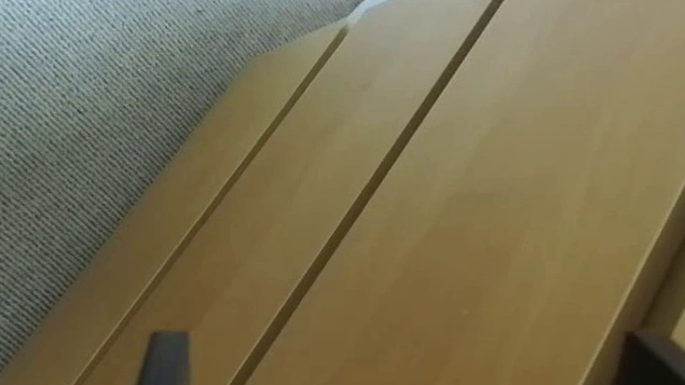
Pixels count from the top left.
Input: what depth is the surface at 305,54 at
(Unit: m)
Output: 0.836 m
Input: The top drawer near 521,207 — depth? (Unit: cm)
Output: 38.5 cm
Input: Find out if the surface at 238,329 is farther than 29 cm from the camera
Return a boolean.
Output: true
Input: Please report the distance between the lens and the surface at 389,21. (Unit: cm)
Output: 72.4 cm
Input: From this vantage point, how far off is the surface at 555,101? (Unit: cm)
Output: 43.3 cm
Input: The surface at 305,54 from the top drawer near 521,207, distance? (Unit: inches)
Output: 19.3 in
